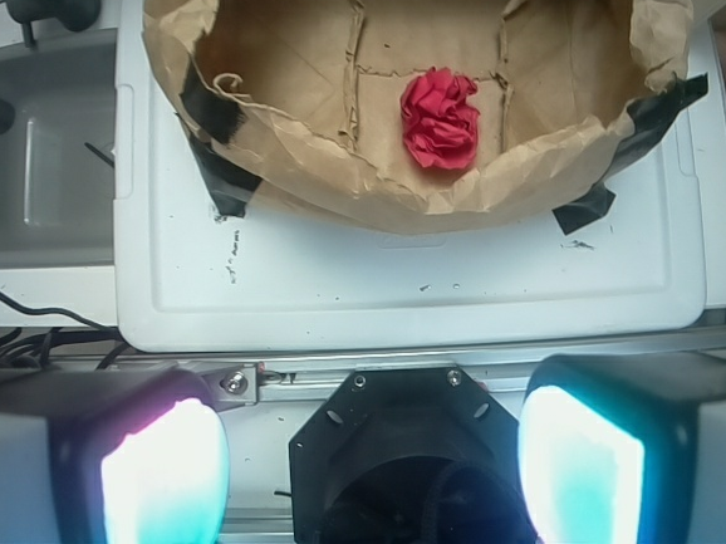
How wide is the red paper, so I know how far to open the claw?
Answer: 5.1 cm
Given the red paper and the white plastic lid, return the one farther from the camera.
Answer: the white plastic lid
